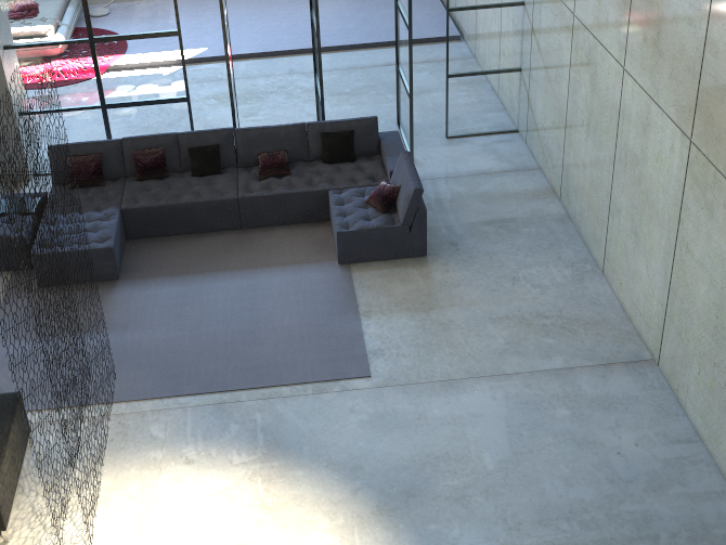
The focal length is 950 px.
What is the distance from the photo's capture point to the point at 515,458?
26.1 ft

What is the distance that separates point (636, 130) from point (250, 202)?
4.25m

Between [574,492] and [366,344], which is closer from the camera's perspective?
[574,492]

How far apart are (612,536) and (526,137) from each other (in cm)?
599

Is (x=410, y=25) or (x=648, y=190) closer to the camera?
(x=648, y=190)

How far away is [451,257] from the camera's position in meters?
10.2

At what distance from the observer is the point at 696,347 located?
7898mm

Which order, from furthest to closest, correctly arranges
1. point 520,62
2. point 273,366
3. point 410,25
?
point 520,62 → point 410,25 → point 273,366

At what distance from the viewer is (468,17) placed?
37.5 feet

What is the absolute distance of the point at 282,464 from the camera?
26.1ft

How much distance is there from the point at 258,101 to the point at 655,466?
7.83 metres

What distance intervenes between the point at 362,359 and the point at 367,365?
99 millimetres

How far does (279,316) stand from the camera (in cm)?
947

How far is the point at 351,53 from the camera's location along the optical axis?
14765 mm

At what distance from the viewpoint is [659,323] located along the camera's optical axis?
859 centimetres

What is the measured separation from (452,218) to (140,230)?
138 inches

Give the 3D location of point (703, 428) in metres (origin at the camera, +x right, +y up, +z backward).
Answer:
(2.71, -1.22, -7.99)

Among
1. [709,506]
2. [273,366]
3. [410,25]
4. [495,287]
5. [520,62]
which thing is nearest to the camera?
[709,506]

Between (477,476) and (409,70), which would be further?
(409,70)

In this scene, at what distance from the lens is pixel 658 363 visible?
28.7 feet

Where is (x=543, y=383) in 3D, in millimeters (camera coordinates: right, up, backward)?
(1574, -947, -8643)

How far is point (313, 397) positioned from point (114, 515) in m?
1.95

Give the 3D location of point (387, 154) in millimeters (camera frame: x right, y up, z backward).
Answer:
(281, 1353, -10850)
